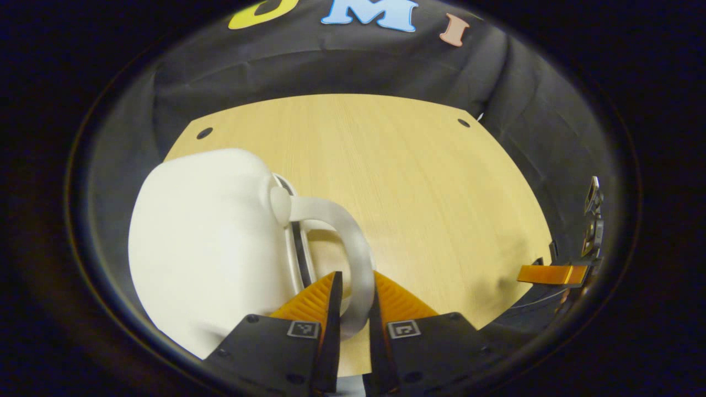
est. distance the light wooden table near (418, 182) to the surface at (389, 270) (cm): 19
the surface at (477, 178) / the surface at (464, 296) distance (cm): 29
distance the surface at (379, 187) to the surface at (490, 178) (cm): 30
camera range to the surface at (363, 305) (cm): 10
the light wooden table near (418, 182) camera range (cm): 31
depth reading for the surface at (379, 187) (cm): 29
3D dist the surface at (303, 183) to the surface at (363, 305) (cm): 23
